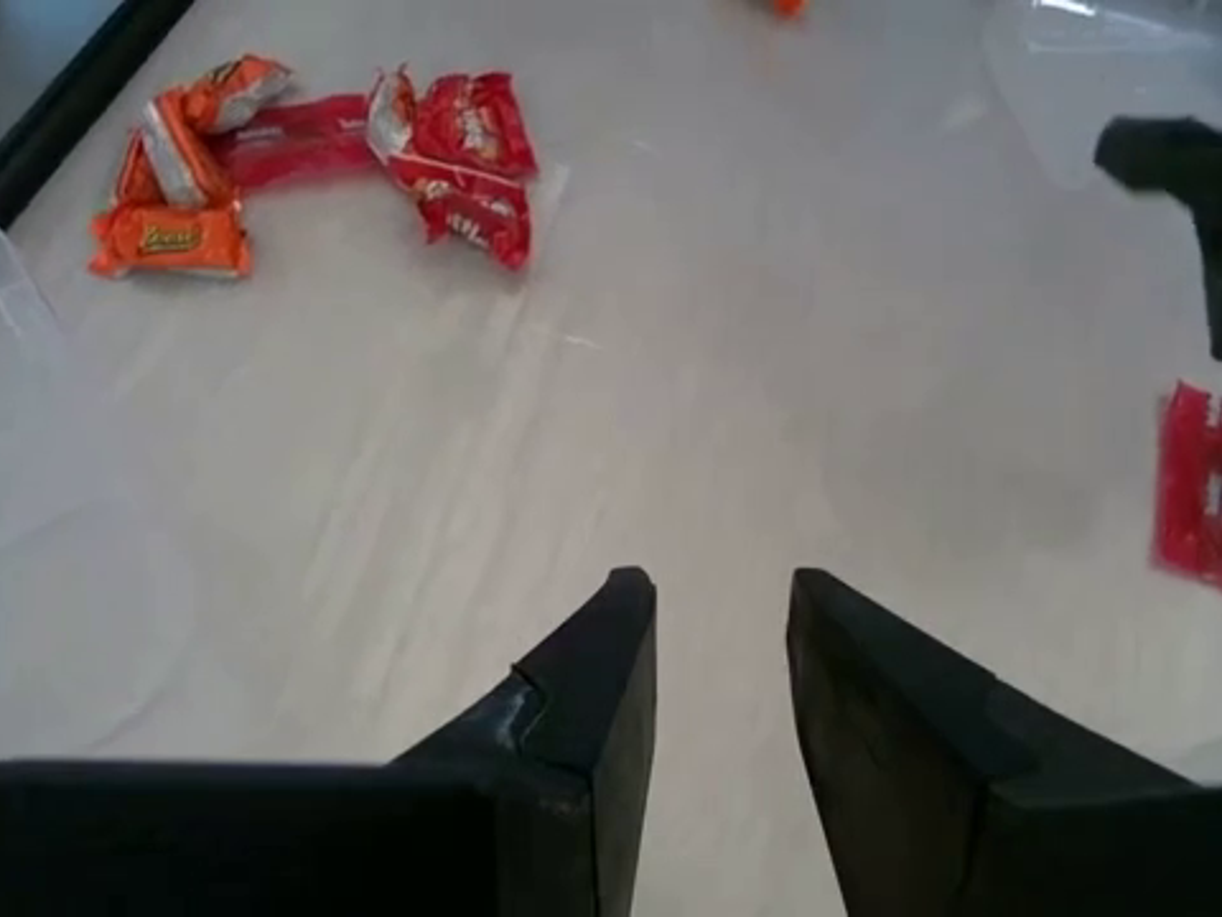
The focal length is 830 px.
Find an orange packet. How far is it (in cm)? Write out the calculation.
Position in the image: (148, 238)
Edges: (98, 241), (245, 241)
Apparent span = 245 - 98 = 147 px
Actual span: about 7.5 cm
Distance = focal length * actual span / apparent span = 830 * 7.5 / 147 = 42.3 cm
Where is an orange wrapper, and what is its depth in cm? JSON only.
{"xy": [235, 90], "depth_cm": 45.3}
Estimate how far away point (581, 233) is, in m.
0.464
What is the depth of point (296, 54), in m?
0.503
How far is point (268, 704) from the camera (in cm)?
34.1
